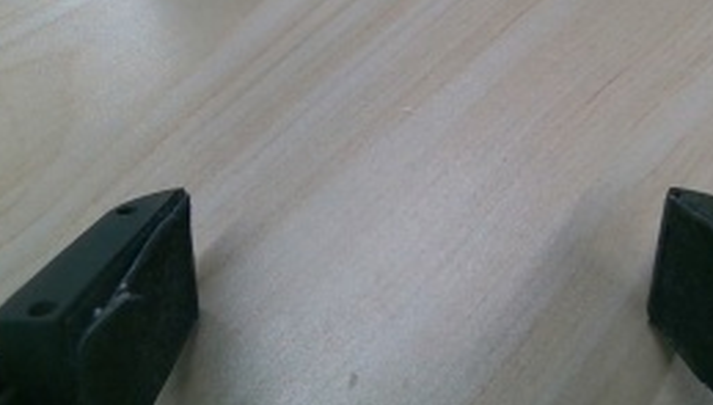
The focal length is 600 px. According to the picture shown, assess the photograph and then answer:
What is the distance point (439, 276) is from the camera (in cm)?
10.9

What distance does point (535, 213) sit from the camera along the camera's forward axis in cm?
11.4

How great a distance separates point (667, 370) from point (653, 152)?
44 millimetres

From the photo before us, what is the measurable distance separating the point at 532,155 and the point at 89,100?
0.306ft

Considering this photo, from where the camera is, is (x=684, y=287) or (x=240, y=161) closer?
(x=684, y=287)

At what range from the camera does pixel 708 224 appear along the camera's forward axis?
7.7cm

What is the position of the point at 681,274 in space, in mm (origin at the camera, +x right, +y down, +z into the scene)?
(46, 10, 84)

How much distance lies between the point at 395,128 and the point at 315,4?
0.128ft

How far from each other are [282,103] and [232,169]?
0.060 feet

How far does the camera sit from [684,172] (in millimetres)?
118

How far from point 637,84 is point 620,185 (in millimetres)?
27

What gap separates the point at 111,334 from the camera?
0.220ft

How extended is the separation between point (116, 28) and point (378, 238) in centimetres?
7.8

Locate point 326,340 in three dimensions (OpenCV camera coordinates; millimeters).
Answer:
(-5, 24, 104)

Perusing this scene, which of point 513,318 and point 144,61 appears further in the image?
point 144,61

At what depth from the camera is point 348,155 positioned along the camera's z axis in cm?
12.0

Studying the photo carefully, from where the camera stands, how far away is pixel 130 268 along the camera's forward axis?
0.239 ft

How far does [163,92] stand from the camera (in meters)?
0.127

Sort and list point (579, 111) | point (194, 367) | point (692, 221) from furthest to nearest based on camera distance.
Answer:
point (579, 111), point (194, 367), point (692, 221)

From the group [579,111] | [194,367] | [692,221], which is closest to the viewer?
[692,221]

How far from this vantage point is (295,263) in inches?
4.34

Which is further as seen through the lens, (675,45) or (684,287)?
(675,45)

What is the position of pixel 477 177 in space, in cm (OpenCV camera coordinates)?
(2.4, -0.5, 11.8)
